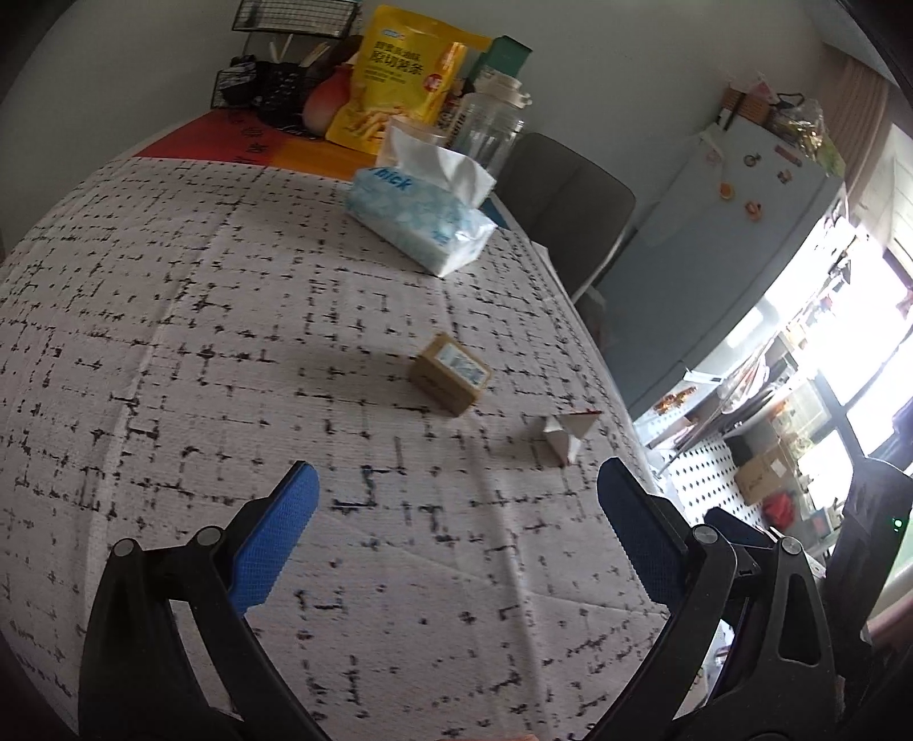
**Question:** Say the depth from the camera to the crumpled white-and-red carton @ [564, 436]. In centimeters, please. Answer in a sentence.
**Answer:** The crumpled white-and-red carton @ [564, 436] has a depth from the camera of 24.8 cm.

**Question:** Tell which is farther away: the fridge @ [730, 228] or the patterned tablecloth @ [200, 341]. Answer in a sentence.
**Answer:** As for the fridge @ [730, 228] and the patterned tablecloth @ [200, 341], the farther away is the fridge.

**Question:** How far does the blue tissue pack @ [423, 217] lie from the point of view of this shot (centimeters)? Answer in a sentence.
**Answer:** The distance from the camera to the blue tissue pack @ [423, 217] is 31.7 cm.

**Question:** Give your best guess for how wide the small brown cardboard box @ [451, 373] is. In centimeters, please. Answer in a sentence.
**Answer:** Width-wise, the small brown cardboard box @ [451, 373] comes in at 4.7 cm.

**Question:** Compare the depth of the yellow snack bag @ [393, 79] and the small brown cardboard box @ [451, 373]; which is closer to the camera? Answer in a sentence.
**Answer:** Comparing the yellow snack bag @ [393, 79] with the small brown cardboard box @ [451, 373], the nearer to the camera is the small brown cardboard box.

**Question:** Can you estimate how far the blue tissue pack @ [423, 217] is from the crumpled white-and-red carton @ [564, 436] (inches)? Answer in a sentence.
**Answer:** The estimated distance from the blue tissue pack @ [423, 217] to the crumpled white-and-red carton @ [564, 436] is 9.3 in.

